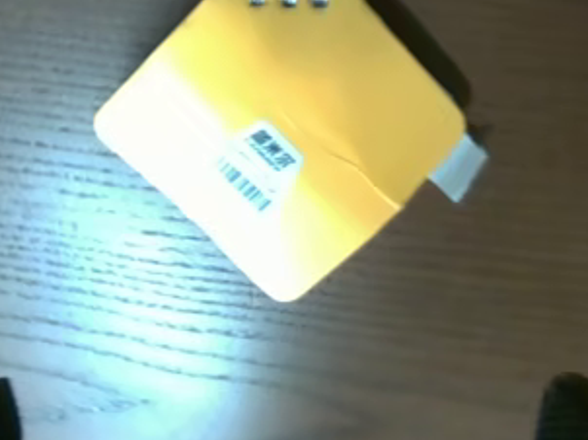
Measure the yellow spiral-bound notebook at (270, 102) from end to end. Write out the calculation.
Actual span ≈ 7.9 cm
Edges: (184, 20), (391, 217)
Span in pixels = sqrt((391 - 184)^2 + (217 - 20)^2) = 286 px
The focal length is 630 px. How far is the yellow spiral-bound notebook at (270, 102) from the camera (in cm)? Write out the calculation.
Distance from the camera = focal length * actual span / span in pixels = 630 * 7.9 / 286 = 17.4 cm
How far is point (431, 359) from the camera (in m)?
0.233
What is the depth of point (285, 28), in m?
0.169
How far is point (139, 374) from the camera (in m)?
0.236
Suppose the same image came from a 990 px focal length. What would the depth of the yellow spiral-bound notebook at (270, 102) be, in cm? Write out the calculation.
Distance from the camera = focal length * actual span / span in pixels = 990 * 7.9 / 286 = 27.3 cm
